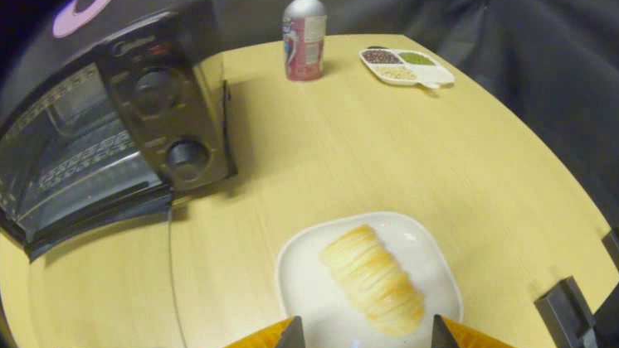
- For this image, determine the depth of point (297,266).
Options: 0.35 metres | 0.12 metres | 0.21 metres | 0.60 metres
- 0.21 metres
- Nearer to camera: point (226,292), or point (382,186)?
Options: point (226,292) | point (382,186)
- point (226,292)
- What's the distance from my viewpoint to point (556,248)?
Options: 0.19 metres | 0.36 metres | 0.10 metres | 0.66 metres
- 0.19 metres
